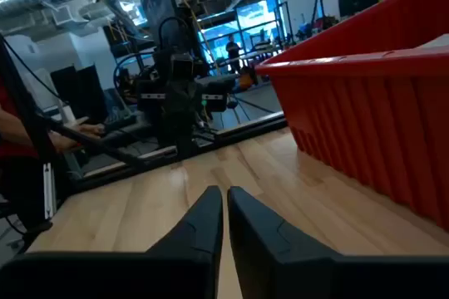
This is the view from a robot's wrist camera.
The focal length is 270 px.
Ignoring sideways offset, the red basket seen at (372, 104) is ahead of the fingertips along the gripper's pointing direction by 197 mm.
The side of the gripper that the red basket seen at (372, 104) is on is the right.
